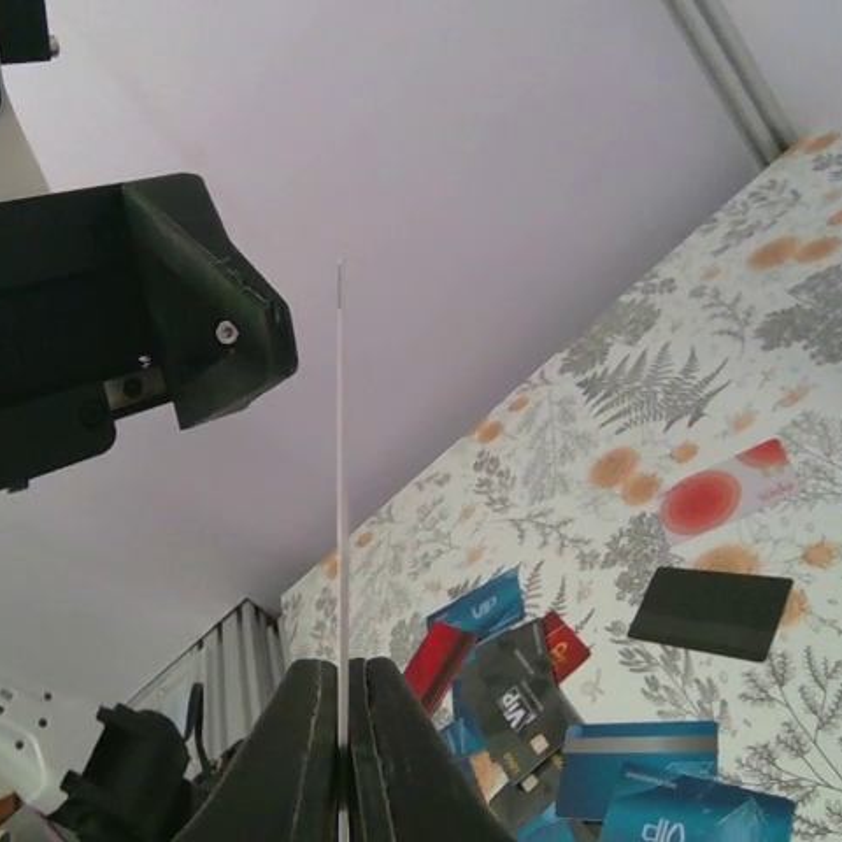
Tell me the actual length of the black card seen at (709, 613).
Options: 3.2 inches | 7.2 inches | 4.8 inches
3.2 inches
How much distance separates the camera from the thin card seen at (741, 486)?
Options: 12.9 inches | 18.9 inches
18.9 inches
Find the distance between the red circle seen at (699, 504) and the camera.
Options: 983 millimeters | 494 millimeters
494 millimeters
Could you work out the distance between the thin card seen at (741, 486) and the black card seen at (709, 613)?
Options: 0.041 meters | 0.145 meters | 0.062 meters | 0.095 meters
0.095 meters
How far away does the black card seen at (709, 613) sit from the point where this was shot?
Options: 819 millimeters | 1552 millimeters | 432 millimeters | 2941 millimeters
432 millimeters
